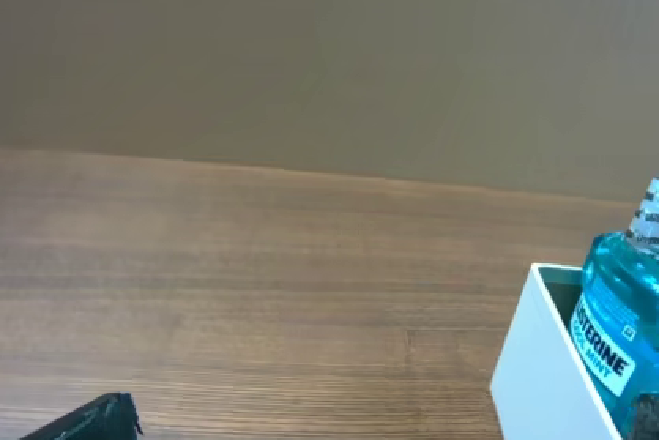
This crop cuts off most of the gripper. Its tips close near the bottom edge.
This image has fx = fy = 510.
[request] Ignoring left-right and up-down, how far ahead of the fingers along the tool axis is the blue mouthwash bottle at (642, 322)? Report lengths in meters. A rough figure will do. Leave out the unit.
[reply] 0.12
[request] What is the depth gap between the gripper fingertips and the square white-walled cardboard container at (562, 436), along the approach direction only? Report lengths in meters. A rough figure will do. Leave out the unit.
[reply] 0.10
[request] Please report the left/right offset of the blue mouthwash bottle at (642, 322) from the gripper. Report lengths in meters. A rough figure will do. Leave out the unit. Use signs: + is left.
[reply] -0.12
[request] In the wrist camera image, what side-to-side and up-down translation aligns the tool tip with the square white-walled cardboard container at (562, 436)? Report lengths in meters. A rough figure will do. Leave out the unit. Use signs: + is left and up.
[reply] (-0.08, -0.11)
